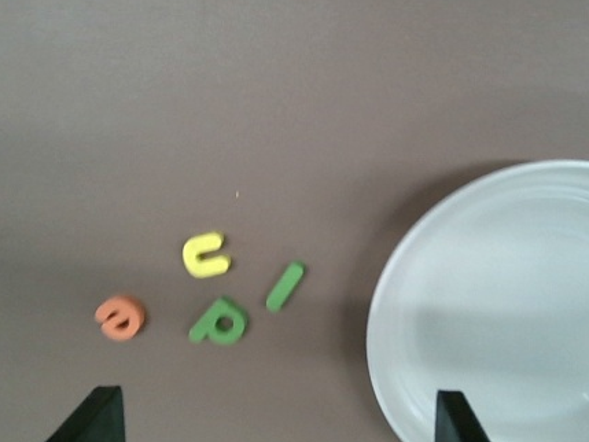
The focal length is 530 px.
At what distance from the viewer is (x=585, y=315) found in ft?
0.975

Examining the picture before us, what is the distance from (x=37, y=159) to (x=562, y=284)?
1.008ft

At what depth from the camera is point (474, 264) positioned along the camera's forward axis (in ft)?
0.970

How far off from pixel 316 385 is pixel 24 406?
0.618 ft

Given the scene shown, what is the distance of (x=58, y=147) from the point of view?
306mm

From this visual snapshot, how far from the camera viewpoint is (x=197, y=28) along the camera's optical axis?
11.18 inches

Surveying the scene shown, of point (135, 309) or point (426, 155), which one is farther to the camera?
point (135, 309)

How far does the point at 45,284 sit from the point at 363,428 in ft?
0.697

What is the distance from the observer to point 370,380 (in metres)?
0.322

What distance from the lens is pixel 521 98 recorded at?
0.277 metres

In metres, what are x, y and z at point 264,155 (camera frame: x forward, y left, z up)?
(0.296, 0.016, 0.036)

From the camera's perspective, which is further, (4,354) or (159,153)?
(4,354)

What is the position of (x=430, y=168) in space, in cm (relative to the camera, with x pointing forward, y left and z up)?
(29.0, -7.5, 2.9)

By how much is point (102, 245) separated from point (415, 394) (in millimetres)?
204

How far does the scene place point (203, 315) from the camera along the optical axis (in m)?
0.315

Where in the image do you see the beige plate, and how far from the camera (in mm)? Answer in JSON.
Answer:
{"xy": [556, 310], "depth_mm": 298}

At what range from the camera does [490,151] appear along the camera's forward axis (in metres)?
0.285

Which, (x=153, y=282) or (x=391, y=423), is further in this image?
(x=153, y=282)
